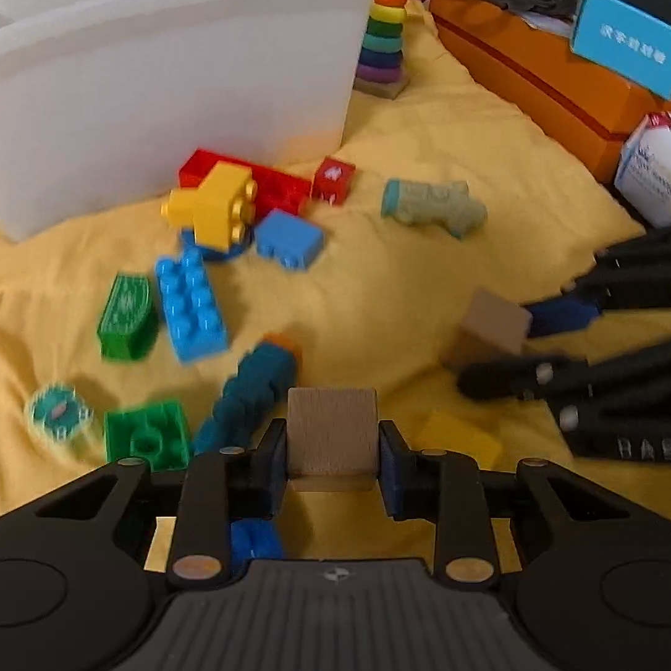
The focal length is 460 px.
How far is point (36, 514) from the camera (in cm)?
6.8
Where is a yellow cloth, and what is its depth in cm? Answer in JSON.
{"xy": [455, 259], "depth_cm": 23.5}
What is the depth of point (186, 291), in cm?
18.9
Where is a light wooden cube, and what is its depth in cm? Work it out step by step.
Location: (332, 437)
Opposite edges: (332, 388), (332, 491)
Size in the image = 491 - 388 = 103 px
True size ≈ 3.0 cm
Depth = focal length * true size / size in the image = 460 * 3.0 / 103 = 13.4 cm
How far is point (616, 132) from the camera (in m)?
0.288
